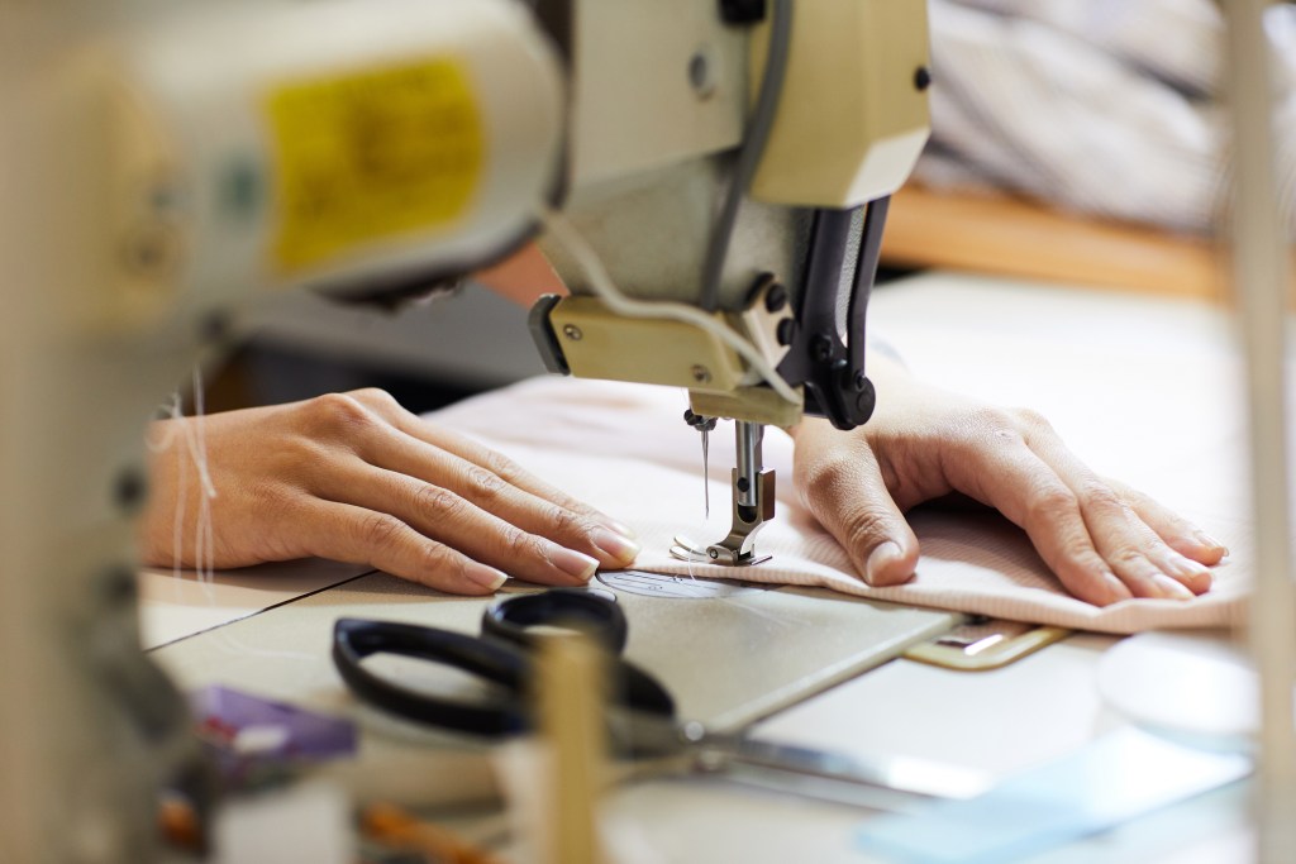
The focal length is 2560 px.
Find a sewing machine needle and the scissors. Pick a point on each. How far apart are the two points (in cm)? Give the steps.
Sewing machine needle: at (705, 476), depth ≈ 93.0 cm
Scissors: at (629, 702), depth ≈ 75.4 cm
Difference in the image plane ≈ 6.9 cm
Depth difference = 93.0 - 75.4 = 17.6 cm
Total distance = √(difference in the image plane² + depth difference²) = √(6.9² + 17.6²) = 18.9 cm
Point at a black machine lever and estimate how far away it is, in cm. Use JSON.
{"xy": [820, 319], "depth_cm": 84.3}
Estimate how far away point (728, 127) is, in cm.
79.3
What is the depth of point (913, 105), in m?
0.809
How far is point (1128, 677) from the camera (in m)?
0.788
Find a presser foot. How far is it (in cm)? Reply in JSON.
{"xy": [738, 533], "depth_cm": 89.9}
